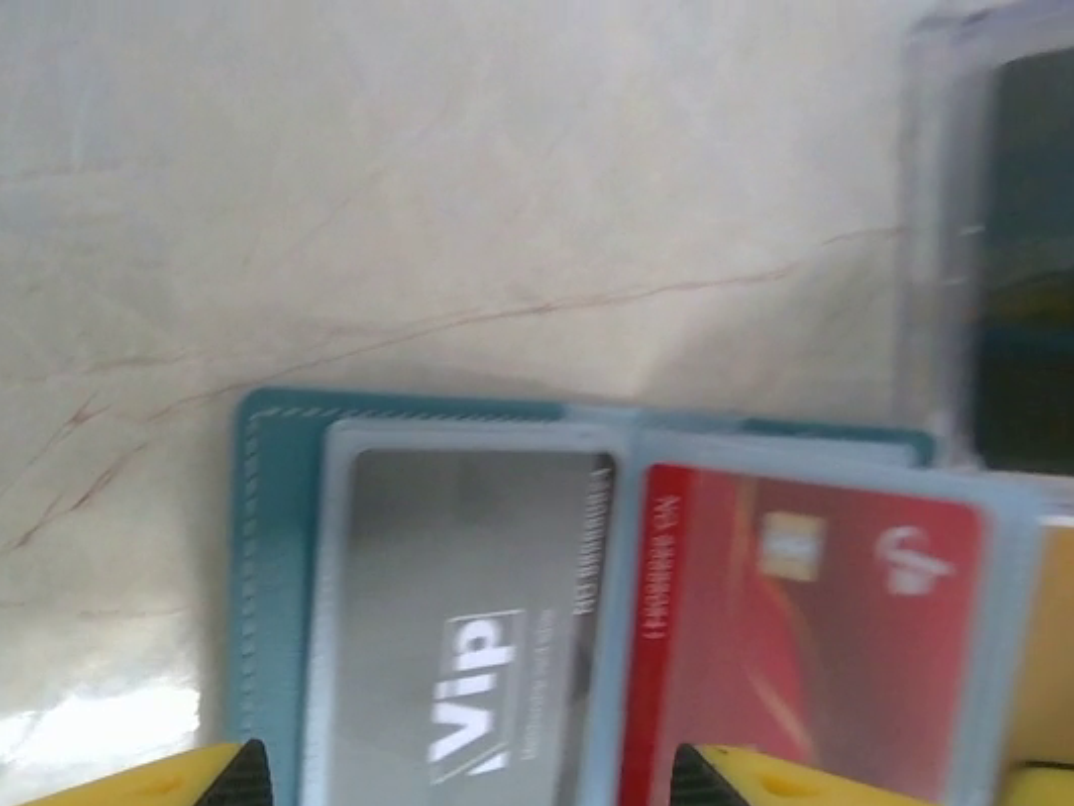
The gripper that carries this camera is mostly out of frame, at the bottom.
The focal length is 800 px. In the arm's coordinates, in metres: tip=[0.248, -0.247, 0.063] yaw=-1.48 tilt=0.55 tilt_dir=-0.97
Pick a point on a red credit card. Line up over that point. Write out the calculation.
Red credit card: pixel (806, 611)
Going straight down, the gripper lands at: (353, 666)
Offset right in the picture ≈ 0.069 m
Offset up in the picture ≈ 0.007 m
Picture right, in the arm's axes = (cos(yaw), sin(yaw)) = (cos(-1.48), sin(-1.48)) = (0.091, -0.996)
Picture up, in the arm's axes = (-sin(yaw), cos(yaw)) = (0.996, 0.091)
Move = offset right * picture right + offset up * picture up = 0.069 * (0.091, -0.996) + 0.007 * (0.996, 0.091) = (0.013, -0.068) m
New position = tip + move = (0.248, -0.247) + (0.013, -0.068) = (0.261, -0.315) m
Length of the move = sqrt(0.013^2 + (-0.068)^2) = 0.069 m
Lined up before the move (within 0.02 m)? 0.069 >= 0.02, so no
